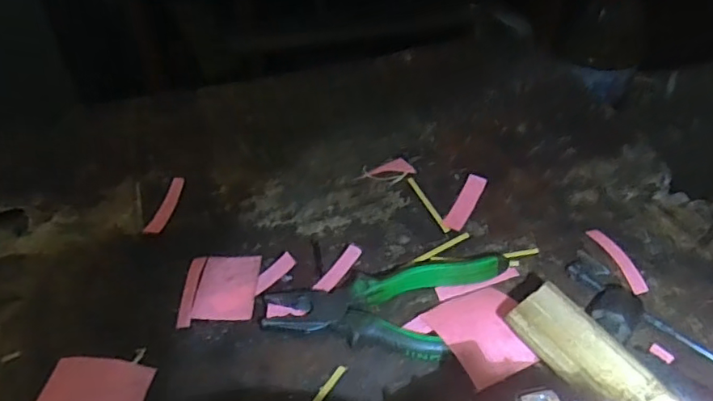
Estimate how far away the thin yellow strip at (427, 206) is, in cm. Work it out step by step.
Edges: (408, 176), (448, 232)
Actual size ≈ 6.4 cm
Size in pixels = √((448 - 408)² + (232 - 176)²) = 69 px
Focal length ≈ 560 px
Distance from the camera = focal length · actual size / size in pixels = 560 · 6.4 / 69 = 51.9 cm
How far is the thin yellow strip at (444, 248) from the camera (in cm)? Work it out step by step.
Edges: (414, 262), (469, 233)
Actual size ≈ 5.4 cm
Size in pixels = √((469 - 414)² + (262 - 233)²) = 62 px
Distance from the camera = focal length · actual size / size in pixels = 560 · 5.4 / 62 = 48.8 cm
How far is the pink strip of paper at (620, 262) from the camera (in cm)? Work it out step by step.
Edges: (594, 229), (645, 293)
Actual size ≈ 6.9 cm
Size in pixels = √((645 - 594)² + (293 - 229)²) = 82 px
Distance from the camera = focal length · actual size / size in pixels = 560 · 6.9 / 82 = 47.1 cm
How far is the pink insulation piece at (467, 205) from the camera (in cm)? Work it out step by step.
Edges: (480, 176), (449, 228)
Actual size ≈ 5.7 cm
Size in pixels = √((480 - 449)² + (228 - 176)²) = 61 px
Distance from the camera = focal length · actual size / size in pixels = 560 · 5.7 / 61 = 52.3 cm
